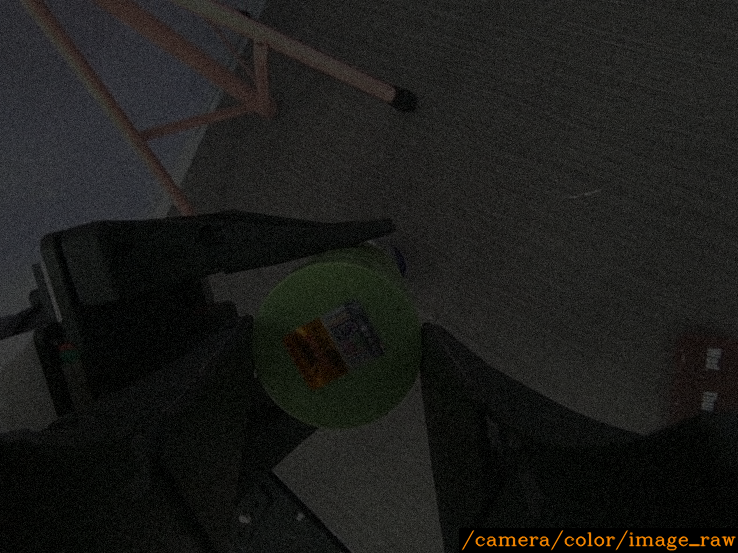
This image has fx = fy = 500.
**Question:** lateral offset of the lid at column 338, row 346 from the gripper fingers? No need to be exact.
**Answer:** 1 mm to the right.

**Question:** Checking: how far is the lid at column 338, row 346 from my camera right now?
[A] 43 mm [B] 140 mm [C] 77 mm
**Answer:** B

